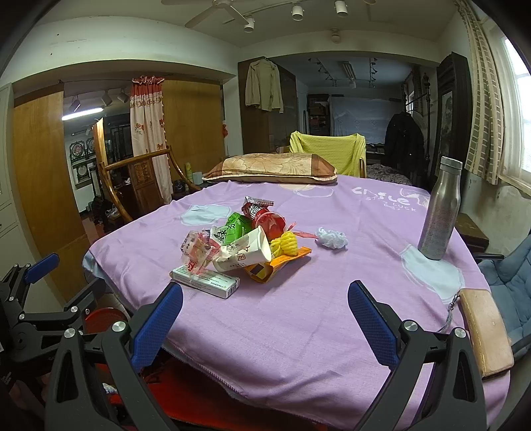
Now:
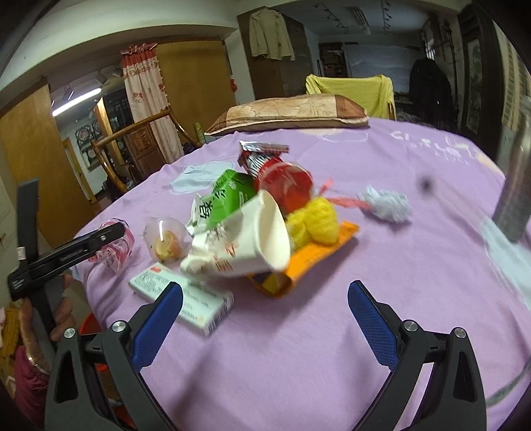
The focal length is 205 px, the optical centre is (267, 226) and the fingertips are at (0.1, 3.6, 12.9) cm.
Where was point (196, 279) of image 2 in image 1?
[221, 268]
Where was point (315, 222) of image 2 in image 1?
[285, 243]
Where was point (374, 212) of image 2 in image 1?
[322, 242]
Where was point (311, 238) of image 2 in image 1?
[283, 252]
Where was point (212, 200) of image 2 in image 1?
[226, 230]
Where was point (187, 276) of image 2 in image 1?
[215, 265]
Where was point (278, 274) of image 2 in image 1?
[267, 267]
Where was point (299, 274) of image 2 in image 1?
[276, 265]
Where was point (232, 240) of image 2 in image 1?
[245, 246]
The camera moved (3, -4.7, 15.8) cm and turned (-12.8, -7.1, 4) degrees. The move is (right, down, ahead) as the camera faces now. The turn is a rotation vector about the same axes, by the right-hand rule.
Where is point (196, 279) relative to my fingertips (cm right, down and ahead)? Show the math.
Match in image 1: (221, 268)
Lens distortion: small
With the camera's turn undone = (221, 268) rotated by (12.8, 7.1, -4) degrees = (249, 223)
Parallax in y = 223 - 279 = -56 px
Pixels from centre = 223 - 226 = -3 px
Depth = (focal length × move down - pixels from centre × move ahead) / parallax = (205 × (-4.7) - (-3) × 15.8) / (-56) = (-963.5 - (-47.4)) / (-56) = -916.1 / (-56) = 16.4 cm
Right of the camera ≈ -6.0 cm
Down from the camera ≈ 4.6 cm
Offset = (right, down, depth) - fingertips = (-6.0, 4.6, 16.4) - (0.1, 3.6, 12.9) = (-6.1, 1.0, 3.5) cm
Is that point where the fingertips would close? no
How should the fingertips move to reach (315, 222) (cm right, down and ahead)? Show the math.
Match in image 1: (285, 243)
Lens distortion: small
With the camera's turn undone = (285, 243) rotated by (12.8, 7.1, -4) degrees = (311, 195)
Parallax in y = 195 - 222 = -27 px
Pixels from centre = 195 - 226 = -31 px
Depth = (focal length × move down - pixels from centre × move ahead) / parallax = (205 × (-4.7) - (-31) × 15.8) / (-27) = (-963.5 - (-489.8)) / (-27) = -473.7 / (-27) = 17.5 cm
Right of the camera = (x - centre x) × depth / focal length = (315 - 267) × 17.5 / 205 = 4.1 cm
Down from the camera = (y - centre y) × depth / focal length = (222 - 226) × 17.5 / 205 = -0.3 cm
Offset = (right, down, depth) - fingertips = (4.1, -0.3, 17.5) - (0.1, 3.6, 12.9) = (4.0, -3.9, 4.6) cm
Is that point where the fingertips would close? no
